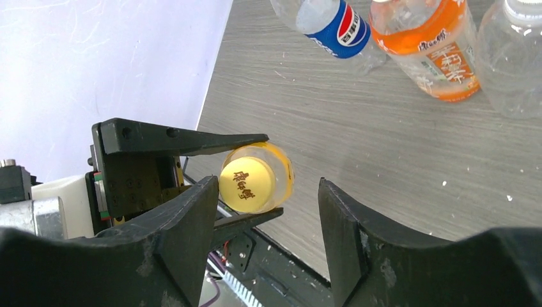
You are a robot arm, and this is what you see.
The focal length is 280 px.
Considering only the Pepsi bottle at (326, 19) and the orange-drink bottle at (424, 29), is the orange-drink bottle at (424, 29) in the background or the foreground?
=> the foreground
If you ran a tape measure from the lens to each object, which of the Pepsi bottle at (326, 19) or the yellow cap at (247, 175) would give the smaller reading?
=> the yellow cap
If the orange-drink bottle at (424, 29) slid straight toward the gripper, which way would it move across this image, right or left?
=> left
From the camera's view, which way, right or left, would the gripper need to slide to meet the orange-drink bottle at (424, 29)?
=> right
